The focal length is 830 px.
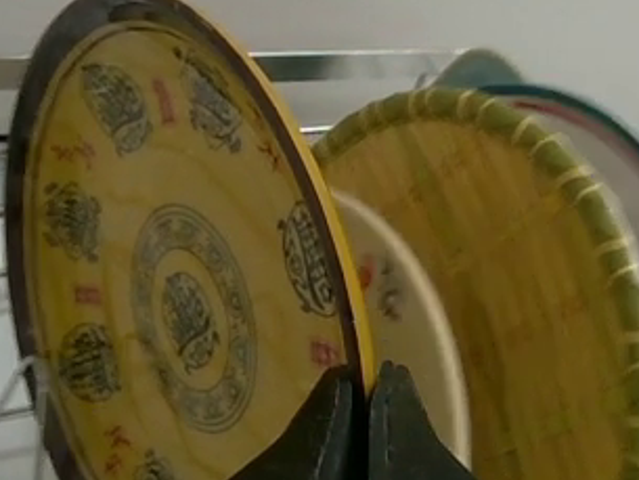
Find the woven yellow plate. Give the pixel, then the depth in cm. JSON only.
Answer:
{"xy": [531, 321], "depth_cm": 21.9}

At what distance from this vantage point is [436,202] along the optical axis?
0.822ft

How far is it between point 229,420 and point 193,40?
84 millimetres

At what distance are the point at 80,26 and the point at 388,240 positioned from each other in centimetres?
8.9

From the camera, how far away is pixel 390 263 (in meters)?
0.21

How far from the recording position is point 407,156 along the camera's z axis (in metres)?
0.26

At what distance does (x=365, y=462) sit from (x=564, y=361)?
0.12m

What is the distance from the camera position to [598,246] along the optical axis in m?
0.20

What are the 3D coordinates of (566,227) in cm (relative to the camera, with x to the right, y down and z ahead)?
(6.3, -0.3, 20.6)

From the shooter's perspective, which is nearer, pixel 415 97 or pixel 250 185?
pixel 250 185

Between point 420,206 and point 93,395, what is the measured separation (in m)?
0.11

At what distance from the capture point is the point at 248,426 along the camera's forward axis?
18.6cm

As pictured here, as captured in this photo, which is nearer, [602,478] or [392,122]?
[602,478]

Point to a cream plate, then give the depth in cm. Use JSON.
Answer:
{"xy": [411, 321], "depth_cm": 20.4}

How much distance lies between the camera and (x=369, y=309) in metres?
0.21

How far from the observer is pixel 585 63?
1.452ft

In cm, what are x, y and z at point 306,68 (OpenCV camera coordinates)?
(-0.4, -6.5, 32.0)

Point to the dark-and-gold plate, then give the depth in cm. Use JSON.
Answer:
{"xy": [168, 286], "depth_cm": 20.1}

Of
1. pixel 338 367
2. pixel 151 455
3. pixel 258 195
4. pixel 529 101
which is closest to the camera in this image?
pixel 338 367

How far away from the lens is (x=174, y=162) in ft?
0.62
